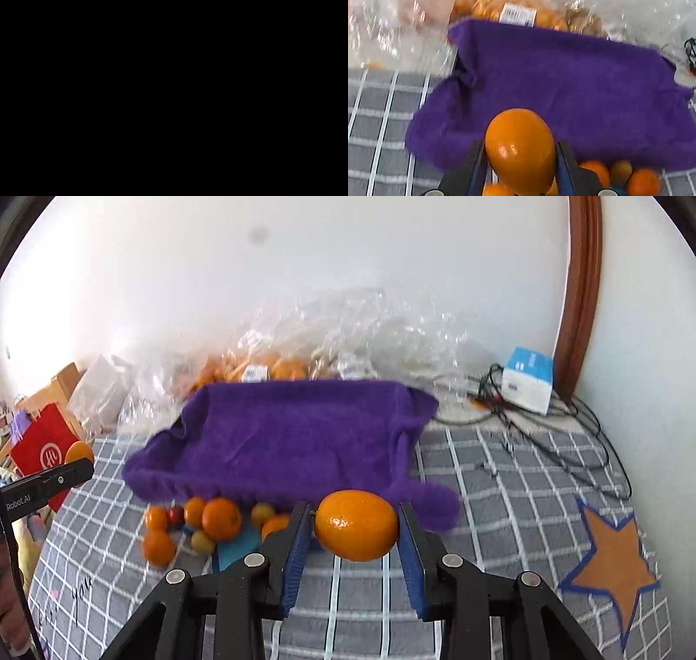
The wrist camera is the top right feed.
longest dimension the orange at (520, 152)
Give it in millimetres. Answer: Somewhere around 41 mm.
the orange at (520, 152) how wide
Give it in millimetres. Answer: Around 29 mm across.
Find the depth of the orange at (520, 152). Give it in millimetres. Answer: Somewhere near 101 mm.
